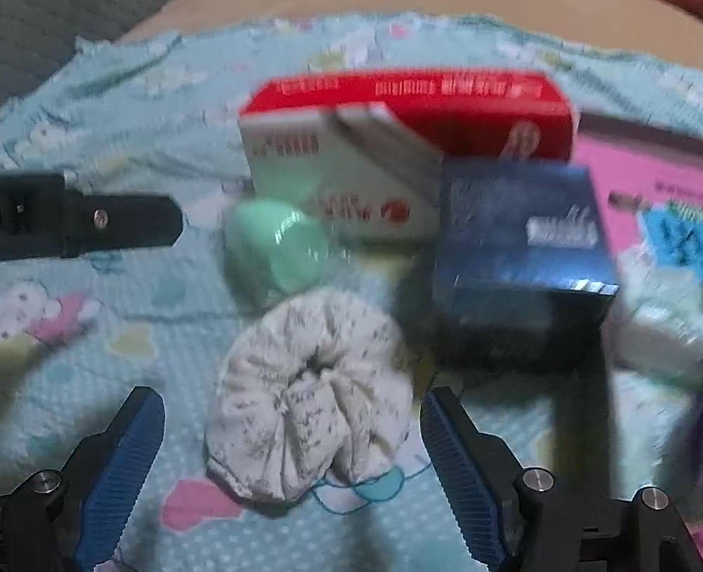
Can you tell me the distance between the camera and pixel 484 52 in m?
0.43

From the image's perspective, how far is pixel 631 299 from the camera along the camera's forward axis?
0.16 m

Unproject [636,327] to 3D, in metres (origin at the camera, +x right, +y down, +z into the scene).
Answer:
(0.116, 0.017, 0.147)

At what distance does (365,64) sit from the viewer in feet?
1.42

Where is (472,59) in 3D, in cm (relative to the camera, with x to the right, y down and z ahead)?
(14.1, -24.8, 42.2)

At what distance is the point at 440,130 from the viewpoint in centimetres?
19.8

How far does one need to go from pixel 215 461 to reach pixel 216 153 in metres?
0.26

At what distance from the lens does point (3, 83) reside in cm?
48.5

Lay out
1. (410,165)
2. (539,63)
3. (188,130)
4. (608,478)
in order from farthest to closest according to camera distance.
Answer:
(539,63), (188,130), (410,165), (608,478)

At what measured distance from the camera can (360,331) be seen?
20.2 cm

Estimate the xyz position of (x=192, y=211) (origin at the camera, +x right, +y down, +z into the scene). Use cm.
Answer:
(-11.2, -5.3, 29.1)

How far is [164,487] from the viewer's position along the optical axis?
164mm

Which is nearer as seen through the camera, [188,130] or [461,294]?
[461,294]

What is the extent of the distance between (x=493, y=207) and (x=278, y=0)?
27.98 inches

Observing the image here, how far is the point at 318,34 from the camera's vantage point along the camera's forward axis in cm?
50.1

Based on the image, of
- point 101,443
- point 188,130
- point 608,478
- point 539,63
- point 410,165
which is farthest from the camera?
point 539,63

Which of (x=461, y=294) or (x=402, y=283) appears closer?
(x=461, y=294)

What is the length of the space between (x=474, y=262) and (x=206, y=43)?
0.58 m

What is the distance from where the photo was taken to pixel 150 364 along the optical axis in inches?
8.26

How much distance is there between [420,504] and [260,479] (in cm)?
6.4

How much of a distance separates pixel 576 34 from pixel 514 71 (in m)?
0.41

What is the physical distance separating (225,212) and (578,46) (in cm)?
48.3

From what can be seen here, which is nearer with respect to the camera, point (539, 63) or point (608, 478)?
point (608, 478)
